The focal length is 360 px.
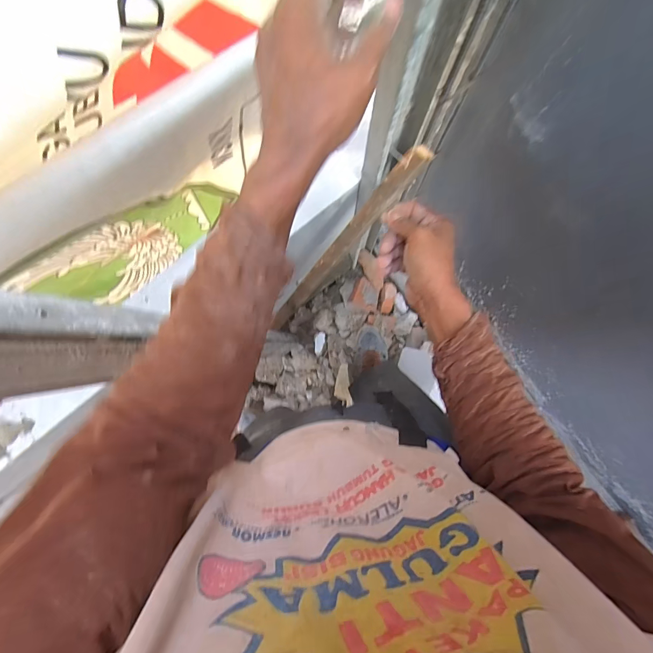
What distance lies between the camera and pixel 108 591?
17.8cm

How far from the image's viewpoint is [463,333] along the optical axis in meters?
0.363

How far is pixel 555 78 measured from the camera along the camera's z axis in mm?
433

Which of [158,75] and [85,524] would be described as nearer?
[85,524]

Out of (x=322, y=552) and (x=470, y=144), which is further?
(x=470, y=144)

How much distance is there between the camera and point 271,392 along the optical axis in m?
1.446

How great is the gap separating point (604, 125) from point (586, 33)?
10.4 centimetres

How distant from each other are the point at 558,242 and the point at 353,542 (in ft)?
2.049

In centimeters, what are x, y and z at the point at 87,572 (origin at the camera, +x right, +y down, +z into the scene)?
(-11.7, 12.0, 17.7)

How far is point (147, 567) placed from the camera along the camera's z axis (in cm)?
19.9

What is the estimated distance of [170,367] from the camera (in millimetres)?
252

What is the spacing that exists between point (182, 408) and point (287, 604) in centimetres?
13.6

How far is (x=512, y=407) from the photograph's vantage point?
34.8 centimetres

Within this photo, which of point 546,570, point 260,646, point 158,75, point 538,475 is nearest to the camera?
point 260,646

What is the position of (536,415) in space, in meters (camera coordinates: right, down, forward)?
(0.202, 0.086, 0.349)

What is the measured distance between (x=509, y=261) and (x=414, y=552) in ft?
2.483

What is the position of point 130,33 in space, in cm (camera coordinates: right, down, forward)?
(-17.7, -26.5, 32.7)

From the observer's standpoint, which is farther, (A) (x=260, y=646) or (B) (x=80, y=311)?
(B) (x=80, y=311)

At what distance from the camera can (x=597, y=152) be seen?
1.522 feet

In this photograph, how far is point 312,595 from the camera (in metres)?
0.221

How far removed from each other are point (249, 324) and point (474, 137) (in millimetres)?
611

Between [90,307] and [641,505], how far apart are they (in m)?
1.640

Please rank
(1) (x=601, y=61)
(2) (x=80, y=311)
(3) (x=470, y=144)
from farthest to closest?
1. (3) (x=470, y=144)
2. (1) (x=601, y=61)
3. (2) (x=80, y=311)
